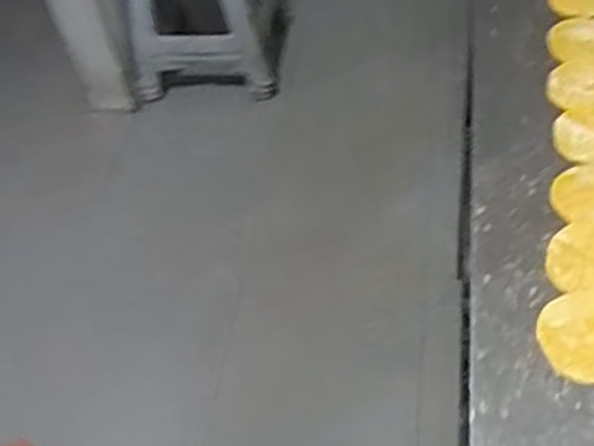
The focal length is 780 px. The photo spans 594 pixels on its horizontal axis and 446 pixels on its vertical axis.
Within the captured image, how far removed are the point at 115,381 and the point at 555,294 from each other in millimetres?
1703

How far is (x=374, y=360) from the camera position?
1.575 m

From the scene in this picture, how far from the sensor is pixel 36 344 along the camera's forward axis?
2218mm

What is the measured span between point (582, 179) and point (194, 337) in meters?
1.539

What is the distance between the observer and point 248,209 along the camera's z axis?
6.759ft

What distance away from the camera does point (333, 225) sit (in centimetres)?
201.8

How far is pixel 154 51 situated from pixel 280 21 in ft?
1.131

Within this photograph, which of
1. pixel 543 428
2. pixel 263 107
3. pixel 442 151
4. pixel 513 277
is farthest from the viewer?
pixel 263 107

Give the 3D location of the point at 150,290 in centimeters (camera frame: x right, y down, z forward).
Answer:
(-40.1, 18.4, 215.8)

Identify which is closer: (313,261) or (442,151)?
(442,151)

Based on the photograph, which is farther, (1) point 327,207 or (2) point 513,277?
(1) point 327,207

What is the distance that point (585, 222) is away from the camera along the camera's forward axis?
699mm

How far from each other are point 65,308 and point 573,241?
176.4 centimetres

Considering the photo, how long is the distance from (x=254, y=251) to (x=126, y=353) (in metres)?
0.466

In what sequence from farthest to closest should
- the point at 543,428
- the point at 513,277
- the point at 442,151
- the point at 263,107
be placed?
the point at 263,107 > the point at 442,151 > the point at 513,277 > the point at 543,428

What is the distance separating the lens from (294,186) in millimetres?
2035

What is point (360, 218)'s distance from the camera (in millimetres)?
2002

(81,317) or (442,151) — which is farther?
(81,317)

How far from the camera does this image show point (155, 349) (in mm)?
2181

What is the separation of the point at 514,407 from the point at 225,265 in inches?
61.17

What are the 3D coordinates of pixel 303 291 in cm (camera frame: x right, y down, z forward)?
(1.9, 18.6, 211.6)

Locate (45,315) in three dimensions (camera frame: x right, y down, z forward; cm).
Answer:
(-69.8, 25.6, 220.0)

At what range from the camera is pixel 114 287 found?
2170 mm
